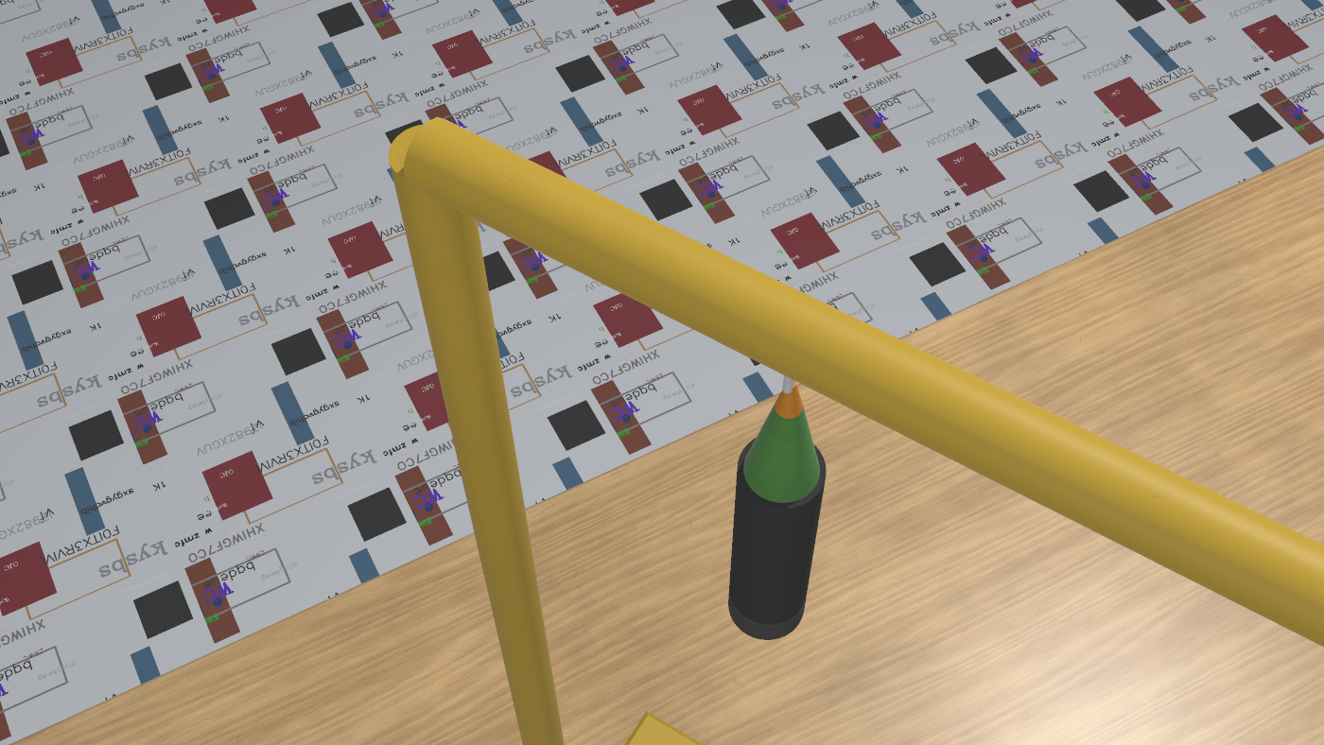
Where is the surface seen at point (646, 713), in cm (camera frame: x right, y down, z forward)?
(-0.7, 14.6, 68.1)

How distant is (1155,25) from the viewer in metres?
2.067

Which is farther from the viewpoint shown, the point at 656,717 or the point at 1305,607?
the point at 656,717

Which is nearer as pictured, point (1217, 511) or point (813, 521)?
point (1217, 511)

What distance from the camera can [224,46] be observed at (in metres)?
2.058

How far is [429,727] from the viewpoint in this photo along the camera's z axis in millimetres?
689

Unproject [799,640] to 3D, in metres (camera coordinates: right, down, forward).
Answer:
(0.062, 0.120, 0.710)

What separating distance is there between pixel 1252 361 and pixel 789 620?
546 millimetres

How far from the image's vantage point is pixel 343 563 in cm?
165.0

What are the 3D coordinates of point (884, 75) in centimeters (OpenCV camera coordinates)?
(28.4, -37.9, 202.3)

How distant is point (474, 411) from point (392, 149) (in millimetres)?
73

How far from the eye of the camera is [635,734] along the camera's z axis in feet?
2.213

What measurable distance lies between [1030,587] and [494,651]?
245 mm

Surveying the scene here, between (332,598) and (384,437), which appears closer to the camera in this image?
(332,598)

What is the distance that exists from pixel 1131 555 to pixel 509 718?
0.964 feet

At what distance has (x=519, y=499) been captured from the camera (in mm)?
361

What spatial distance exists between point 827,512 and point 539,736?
295 millimetres

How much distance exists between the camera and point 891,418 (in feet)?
0.769

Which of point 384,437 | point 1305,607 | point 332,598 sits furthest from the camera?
point 384,437

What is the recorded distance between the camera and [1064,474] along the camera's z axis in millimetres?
224

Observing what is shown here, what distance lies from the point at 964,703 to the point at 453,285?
0.470 metres

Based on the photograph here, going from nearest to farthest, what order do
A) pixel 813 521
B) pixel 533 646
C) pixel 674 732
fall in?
pixel 813 521, pixel 533 646, pixel 674 732

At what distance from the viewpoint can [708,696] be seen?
0.696 meters
